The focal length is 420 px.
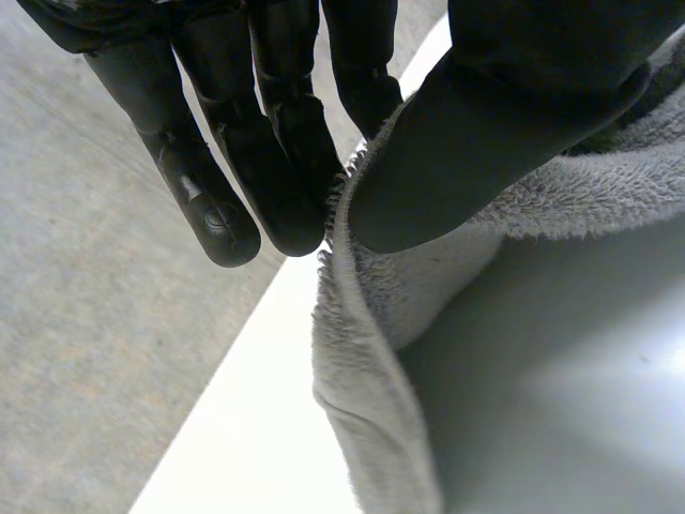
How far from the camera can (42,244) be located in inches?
22.79

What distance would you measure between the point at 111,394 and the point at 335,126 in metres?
0.59

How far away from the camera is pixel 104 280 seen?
0.61 meters

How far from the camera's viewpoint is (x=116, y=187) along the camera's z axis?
2.047 feet

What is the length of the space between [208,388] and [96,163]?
14.92 inches

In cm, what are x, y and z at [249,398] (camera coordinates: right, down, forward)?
(-11.4, 16.9, 51.2)

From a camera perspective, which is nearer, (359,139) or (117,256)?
(117,256)

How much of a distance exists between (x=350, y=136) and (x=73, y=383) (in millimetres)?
617

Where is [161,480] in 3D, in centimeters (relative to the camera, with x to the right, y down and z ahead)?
(-25.6, 30.8, 58.4)

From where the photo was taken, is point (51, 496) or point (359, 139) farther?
point (359, 139)

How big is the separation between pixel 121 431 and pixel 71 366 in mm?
120

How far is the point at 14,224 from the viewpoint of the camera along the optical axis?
1.854 feet

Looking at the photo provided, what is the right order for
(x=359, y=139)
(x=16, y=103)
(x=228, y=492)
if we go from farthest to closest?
(x=359, y=139) → (x=16, y=103) → (x=228, y=492)

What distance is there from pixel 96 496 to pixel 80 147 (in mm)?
504

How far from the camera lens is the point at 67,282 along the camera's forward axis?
0.59 meters

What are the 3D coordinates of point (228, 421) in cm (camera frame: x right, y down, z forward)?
(-14.4, 20.1, 52.4)

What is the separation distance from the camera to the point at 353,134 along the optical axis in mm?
819

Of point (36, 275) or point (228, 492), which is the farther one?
point (36, 275)

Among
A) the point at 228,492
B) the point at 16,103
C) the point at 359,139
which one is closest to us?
the point at 228,492

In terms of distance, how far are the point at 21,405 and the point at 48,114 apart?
0.40m

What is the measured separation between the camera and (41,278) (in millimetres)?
577

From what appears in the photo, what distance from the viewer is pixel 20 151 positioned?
22.48 inches

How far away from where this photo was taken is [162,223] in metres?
0.65
